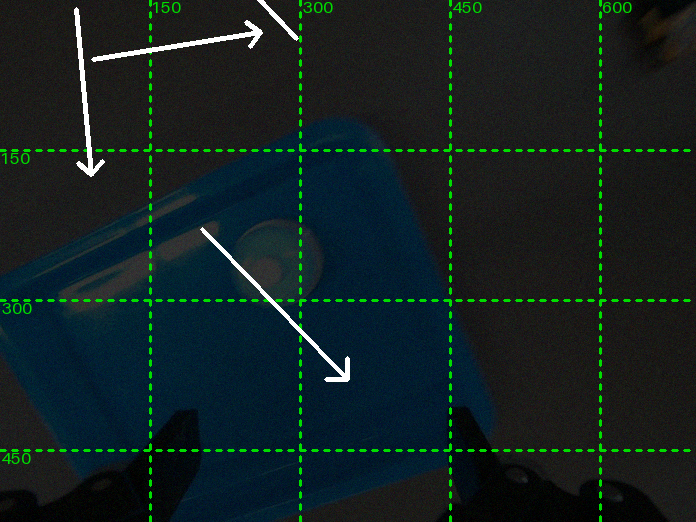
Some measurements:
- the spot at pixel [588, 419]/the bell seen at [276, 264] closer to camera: The bell seen at [276, 264]
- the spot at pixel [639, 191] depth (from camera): 29 cm
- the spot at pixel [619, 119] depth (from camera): 28 cm
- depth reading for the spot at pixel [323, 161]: 30 cm
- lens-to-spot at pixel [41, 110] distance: 31 cm
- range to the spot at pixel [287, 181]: 31 cm
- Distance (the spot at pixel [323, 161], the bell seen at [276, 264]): 8 cm
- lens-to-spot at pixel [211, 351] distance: 34 cm
